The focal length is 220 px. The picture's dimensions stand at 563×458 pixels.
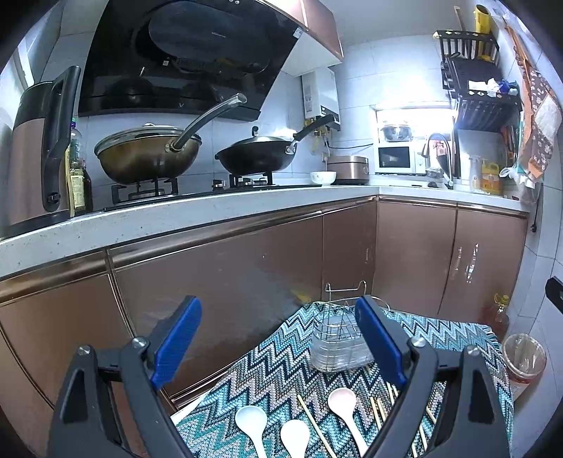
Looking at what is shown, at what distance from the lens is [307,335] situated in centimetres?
49.0

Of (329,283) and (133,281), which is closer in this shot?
(133,281)

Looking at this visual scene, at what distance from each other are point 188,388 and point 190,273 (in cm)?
26.6

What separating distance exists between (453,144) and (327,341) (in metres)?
1.60

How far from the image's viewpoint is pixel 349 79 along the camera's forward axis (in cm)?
146.1

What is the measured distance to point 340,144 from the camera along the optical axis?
1676 millimetres

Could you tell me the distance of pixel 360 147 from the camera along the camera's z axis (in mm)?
1580

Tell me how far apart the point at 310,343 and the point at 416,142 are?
154.0cm

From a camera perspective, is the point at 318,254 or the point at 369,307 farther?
the point at 318,254

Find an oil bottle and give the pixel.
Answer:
(498, 314)

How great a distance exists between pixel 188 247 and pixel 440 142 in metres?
1.67

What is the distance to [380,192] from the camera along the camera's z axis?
41.75 inches

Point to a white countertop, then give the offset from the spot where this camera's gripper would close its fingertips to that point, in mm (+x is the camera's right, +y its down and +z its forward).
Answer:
(176, 218), offset (-161, -64, 183)

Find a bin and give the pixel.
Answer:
(524, 359)

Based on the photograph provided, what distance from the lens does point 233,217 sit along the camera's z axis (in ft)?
1.30

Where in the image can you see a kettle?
(32, 159)

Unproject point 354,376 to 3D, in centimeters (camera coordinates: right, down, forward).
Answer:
(15.1, 27.5, 34.4)

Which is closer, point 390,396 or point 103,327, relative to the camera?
point 103,327

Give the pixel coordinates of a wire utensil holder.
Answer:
[340,340]

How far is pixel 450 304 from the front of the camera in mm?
870

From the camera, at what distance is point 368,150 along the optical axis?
1543 millimetres

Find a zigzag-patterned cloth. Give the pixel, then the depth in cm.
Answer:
(282, 373), 37.1 cm

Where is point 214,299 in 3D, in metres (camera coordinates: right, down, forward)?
(-0.123, 0.119, 0.390)
